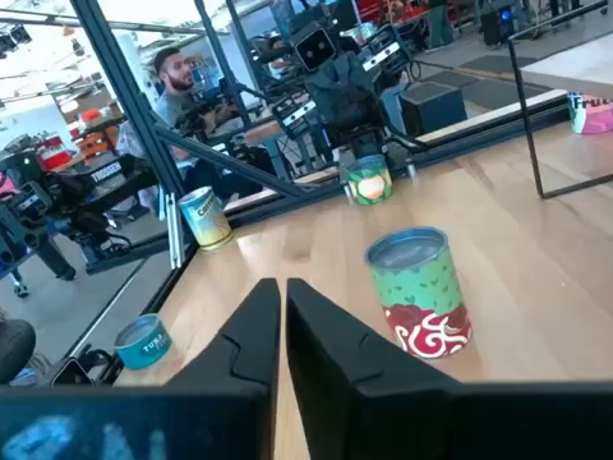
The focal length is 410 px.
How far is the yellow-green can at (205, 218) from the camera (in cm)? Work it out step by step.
Actual size ≈ 10.9 cm
Endpoints: (193, 192), (219, 246)
Size in pixels = sqrt((219 - 193)^2 + (246 - 192)^2) = 60 px
Depth = focal length * actual size / size in pixels = 410 * 10.9 / 60 = 74.5 cm
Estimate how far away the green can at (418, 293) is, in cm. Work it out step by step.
Actual size ≈ 10.3 cm
Endpoints: (401, 230), (436, 356)
Size in pixels = sqrt((436 - 401)^2 + (356 - 230)^2) = 131 px
Depth = focal length * actual size / size in pixels = 410 * 10.3 / 131 = 32.2 cm
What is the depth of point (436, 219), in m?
0.516
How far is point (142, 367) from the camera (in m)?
0.485
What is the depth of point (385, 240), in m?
0.345
